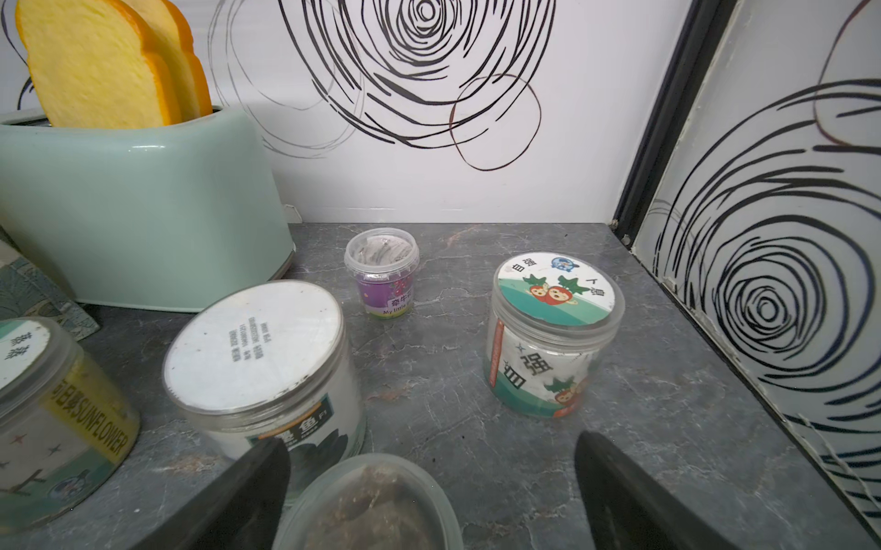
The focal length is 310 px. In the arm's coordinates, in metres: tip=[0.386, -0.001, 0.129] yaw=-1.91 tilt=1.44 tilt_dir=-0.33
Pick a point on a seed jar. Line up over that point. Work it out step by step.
Seed jar: at (69, 420)
Spot straight below the gripper: (437, 530)
Error right in the picture ≈ -0.212 m
Error up in the picture ≈ 0.048 m
Picture right, in the arm's axes = (cos(yaw), sin(yaw)) = (cos(-1.91), sin(-1.91)) = (-0.333, -0.943)
Picture up, in the arm's axes = (-sin(yaw), cos(yaw)) = (0.943, -0.333)
Move = error right × picture right + error up × picture up = -0.212 × (-0.333, -0.943) + 0.048 × (0.943, -0.333) = (0.116, 0.184) m
Target = tip + move = (0.386, -0.001) + (0.116, 0.184) = (0.502, 0.183) m
Distance to move = √(0.116² + 0.184²) = 0.218 m
Already lined up (within 0.02 m)? 0.218 ≥ 0.02, so no
